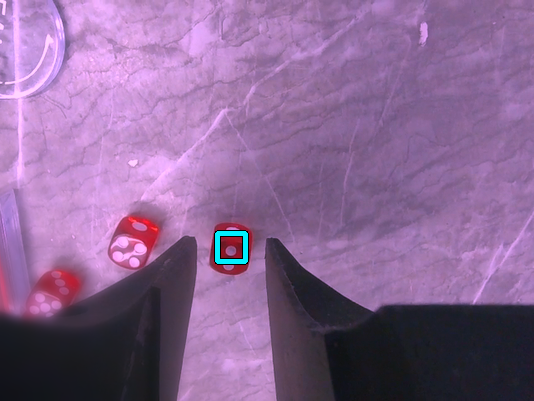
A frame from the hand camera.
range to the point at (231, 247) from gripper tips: 1.1 centimeters.
